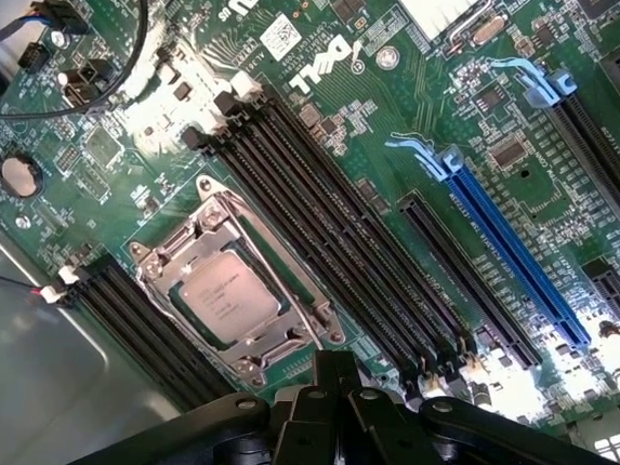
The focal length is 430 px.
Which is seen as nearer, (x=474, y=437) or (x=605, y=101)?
(x=474, y=437)

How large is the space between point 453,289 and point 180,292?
131 mm

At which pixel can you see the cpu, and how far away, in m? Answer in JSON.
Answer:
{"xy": [225, 297], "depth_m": 0.205}

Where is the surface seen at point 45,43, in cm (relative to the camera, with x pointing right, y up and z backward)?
(-11.9, 8.6, -19.1)

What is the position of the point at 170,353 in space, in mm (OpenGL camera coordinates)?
(-78, -67, -233)

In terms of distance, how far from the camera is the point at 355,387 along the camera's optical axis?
0.399 feet

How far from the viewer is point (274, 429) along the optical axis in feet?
0.34

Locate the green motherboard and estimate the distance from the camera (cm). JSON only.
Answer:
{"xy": [387, 124], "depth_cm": 16.9}

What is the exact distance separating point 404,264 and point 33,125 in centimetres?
19.1

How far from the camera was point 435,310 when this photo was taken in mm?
187

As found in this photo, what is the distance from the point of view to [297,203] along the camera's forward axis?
0.18 m

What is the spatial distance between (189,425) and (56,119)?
0.18 meters

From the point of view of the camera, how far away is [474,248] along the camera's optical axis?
0.585 ft

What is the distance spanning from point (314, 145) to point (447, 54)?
2.32 inches

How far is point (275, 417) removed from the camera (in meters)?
0.11

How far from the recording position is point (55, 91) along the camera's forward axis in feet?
0.65

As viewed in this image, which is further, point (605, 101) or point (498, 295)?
point (498, 295)

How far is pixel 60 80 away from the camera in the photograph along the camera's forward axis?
0.598 ft

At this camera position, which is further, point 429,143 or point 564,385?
point 564,385
